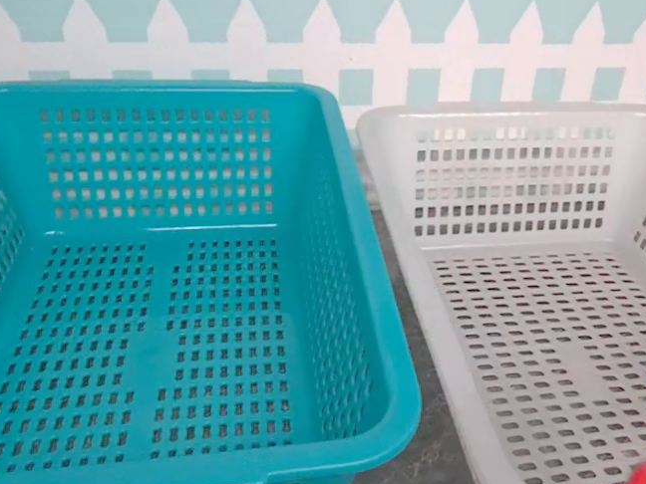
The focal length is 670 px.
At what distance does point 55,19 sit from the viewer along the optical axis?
20.69 inches

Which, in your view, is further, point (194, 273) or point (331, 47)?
point (331, 47)

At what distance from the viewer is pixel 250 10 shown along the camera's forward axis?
54.0 cm

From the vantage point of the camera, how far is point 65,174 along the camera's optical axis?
0.526 meters

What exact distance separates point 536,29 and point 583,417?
33.4 centimetres

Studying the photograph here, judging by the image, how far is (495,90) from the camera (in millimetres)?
602

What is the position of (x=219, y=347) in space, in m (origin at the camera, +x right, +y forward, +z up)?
(-0.064, 0.438, -0.064)

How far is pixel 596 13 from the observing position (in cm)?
57.8

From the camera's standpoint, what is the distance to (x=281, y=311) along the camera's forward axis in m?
0.468

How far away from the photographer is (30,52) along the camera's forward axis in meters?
0.534

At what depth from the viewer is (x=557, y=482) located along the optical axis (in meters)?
0.353

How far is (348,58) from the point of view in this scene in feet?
1.866

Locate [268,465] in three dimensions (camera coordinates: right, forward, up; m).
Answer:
(-0.018, 0.237, -0.075)

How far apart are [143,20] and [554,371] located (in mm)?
388

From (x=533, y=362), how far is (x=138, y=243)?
0.307 m

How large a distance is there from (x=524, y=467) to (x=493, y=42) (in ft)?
1.175

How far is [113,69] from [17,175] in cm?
10.6

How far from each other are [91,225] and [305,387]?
0.763 ft

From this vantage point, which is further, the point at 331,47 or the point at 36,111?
the point at 331,47

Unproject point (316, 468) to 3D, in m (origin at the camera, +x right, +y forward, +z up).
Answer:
(-0.001, 0.237, -0.076)
